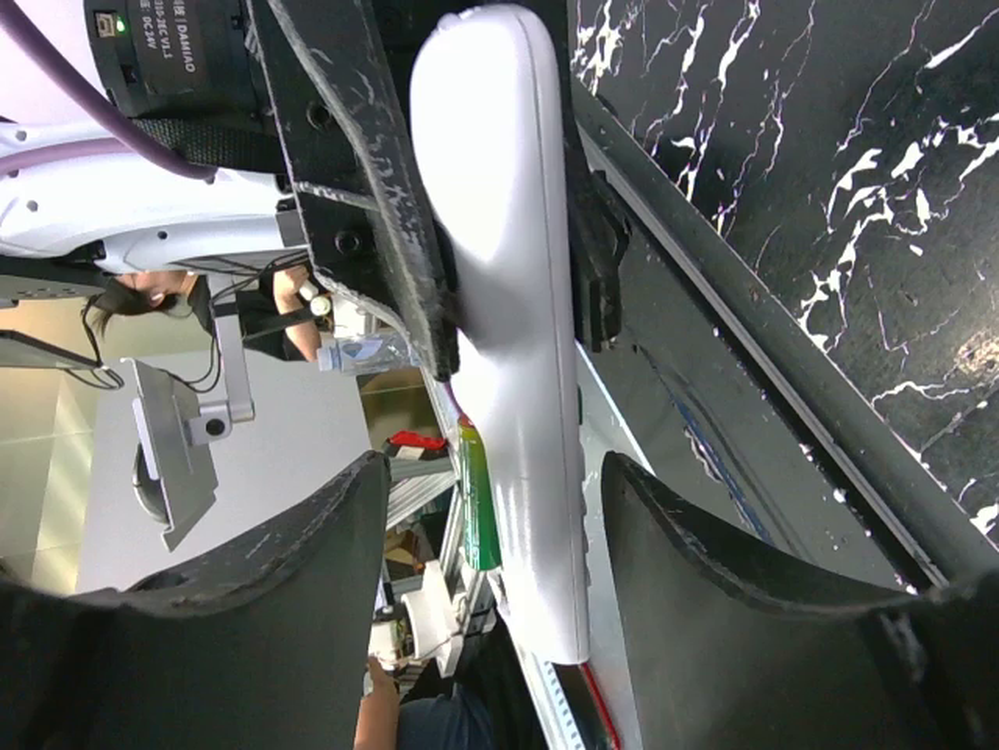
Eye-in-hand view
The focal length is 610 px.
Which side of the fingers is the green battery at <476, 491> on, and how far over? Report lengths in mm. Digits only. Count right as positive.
-5
